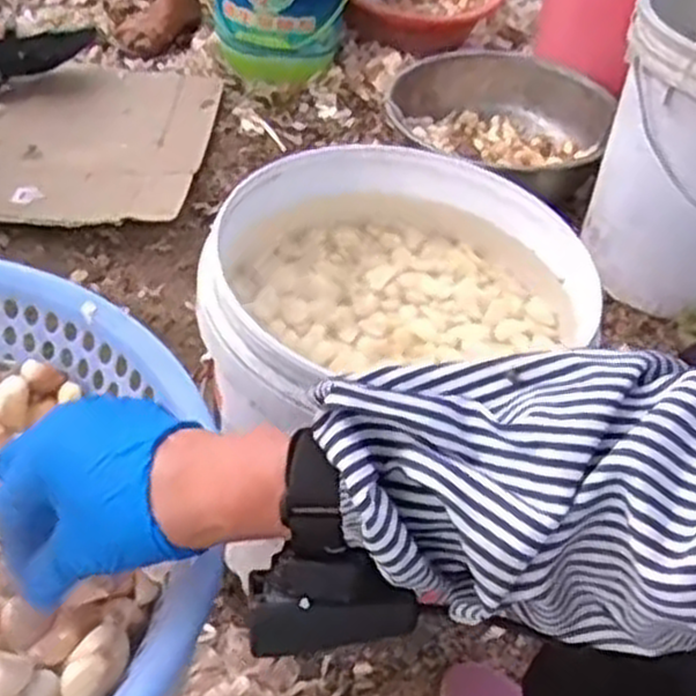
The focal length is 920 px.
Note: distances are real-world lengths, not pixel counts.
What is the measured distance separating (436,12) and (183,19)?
0.495 m

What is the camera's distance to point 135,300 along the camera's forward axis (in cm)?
119.8

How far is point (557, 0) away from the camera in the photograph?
165.0 centimetres

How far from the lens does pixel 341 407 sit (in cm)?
34.6

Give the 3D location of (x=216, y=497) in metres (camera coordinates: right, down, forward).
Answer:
(-0.054, 0.062, 0.378)

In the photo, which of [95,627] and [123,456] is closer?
[123,456]

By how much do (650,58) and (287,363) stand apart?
0.755 meters

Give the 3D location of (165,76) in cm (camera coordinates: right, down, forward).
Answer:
(-32.6, -48.5, 162.4)

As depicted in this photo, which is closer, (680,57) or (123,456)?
(123,456)

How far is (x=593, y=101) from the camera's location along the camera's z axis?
1.610 m

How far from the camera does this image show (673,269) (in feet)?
4.221

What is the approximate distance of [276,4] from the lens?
1.600 m

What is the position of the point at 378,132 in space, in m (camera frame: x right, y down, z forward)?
(0.054, -0.384, 1.634)

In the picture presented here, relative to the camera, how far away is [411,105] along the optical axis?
5.531ft

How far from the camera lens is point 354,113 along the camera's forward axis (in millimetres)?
1648

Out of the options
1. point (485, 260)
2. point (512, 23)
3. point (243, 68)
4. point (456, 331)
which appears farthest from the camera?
point (512, 23)

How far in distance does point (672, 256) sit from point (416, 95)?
61.0 centimetres

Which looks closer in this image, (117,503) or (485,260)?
(117,503)

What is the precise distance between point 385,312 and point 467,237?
0.129 m

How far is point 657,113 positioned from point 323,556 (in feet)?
3.145

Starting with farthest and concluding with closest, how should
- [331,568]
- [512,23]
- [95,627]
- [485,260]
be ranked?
1. [512,23]
2. [485,260]
3. [95,627]
4. [331,568]

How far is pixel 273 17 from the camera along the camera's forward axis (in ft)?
5.372

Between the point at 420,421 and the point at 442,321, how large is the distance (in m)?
0.427
